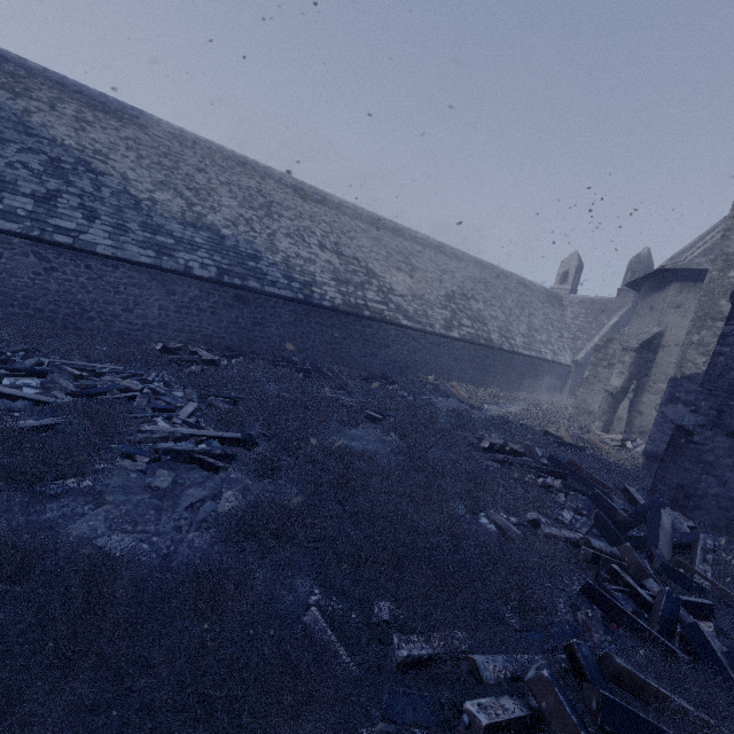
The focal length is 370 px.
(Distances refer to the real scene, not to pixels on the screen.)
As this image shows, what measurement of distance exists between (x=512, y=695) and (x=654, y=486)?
7219 millimetres

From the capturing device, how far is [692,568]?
16.5ft

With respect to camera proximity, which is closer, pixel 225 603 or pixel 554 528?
pixel 225 603

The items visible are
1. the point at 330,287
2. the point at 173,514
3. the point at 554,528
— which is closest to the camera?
the point at 173,514

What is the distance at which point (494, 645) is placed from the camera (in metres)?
3.24

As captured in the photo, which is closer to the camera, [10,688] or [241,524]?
[10,688]

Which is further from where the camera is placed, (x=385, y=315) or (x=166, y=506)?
(x=385, y=315)

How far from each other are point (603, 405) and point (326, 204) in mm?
16782

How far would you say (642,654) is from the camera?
3520 mm

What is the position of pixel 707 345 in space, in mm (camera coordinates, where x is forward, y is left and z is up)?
(9961, -9229, 576)

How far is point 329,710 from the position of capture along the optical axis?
8.11 ft

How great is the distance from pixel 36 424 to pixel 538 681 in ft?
21.9

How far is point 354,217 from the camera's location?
843 inches

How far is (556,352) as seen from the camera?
25.8 metres

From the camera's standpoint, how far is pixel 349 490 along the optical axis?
544cm

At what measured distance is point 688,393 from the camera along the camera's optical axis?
1013cm

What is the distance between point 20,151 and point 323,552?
1524 centimetres

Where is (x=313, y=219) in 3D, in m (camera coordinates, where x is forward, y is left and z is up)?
(18.56, 2.70, 7.45)

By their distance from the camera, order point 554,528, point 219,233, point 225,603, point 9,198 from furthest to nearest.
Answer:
point 219,233 → point 9,198 → point 554,528 → point 225,603

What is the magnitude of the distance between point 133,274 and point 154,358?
3.67m

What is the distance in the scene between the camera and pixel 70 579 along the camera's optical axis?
2779mm

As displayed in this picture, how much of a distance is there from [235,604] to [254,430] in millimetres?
4207

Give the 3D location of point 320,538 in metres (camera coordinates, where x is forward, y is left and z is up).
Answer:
(3.99, 0.51, -1.87)
